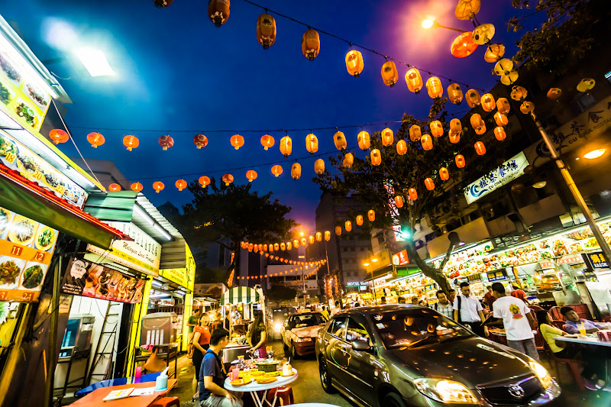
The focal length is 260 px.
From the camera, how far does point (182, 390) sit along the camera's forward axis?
7309 mm

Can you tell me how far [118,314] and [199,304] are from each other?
11106 mm

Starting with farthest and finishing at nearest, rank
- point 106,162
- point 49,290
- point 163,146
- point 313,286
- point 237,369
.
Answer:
point 313,286 → point 106,162 → point 163,146 → point 49,290 → point 237,369

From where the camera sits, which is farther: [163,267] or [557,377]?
[163,267]

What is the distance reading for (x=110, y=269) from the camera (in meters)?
7.07

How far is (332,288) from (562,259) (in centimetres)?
4800

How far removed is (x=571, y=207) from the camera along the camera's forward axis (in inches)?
455

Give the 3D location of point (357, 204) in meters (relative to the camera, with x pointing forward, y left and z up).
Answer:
(66.44, -13.60, -0.20)

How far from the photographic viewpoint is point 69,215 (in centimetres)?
376

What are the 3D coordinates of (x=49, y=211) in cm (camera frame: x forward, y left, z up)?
(346, 347, -11)

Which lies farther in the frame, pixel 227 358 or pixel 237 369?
pixel 227 358

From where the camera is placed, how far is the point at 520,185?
12.0 metres

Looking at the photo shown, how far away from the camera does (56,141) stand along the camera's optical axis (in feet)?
26.9

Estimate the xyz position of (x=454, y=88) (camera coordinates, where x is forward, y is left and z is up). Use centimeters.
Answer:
(848, -493, 380)

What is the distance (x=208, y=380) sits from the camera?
3.69m

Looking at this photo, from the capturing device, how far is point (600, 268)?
9953 millimetres

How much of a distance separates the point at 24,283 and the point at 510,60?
12736 millimetres

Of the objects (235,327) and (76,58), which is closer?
(76,58)

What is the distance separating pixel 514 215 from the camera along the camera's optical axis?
1457 centimetres

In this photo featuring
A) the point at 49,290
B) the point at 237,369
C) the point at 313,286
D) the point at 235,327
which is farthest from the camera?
the point at 313,286

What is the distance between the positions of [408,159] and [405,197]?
219cm

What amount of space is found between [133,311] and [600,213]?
18.0 metres

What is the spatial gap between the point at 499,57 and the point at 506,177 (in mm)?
9022
